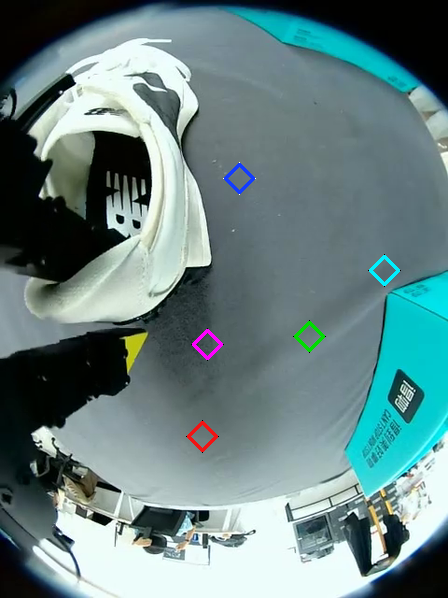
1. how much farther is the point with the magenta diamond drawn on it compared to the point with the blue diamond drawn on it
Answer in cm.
My estimate is 5.0 cm.
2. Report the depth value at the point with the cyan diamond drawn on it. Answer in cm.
Roughly 15.4 cm from the viewpoint.
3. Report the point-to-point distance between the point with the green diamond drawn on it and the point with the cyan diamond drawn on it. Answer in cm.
I'd say 11.8 cm.
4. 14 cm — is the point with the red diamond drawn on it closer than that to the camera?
no
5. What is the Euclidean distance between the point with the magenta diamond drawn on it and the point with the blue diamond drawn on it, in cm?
Around 14.9 cm.
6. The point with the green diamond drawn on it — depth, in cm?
I'd say 18.0 cm.
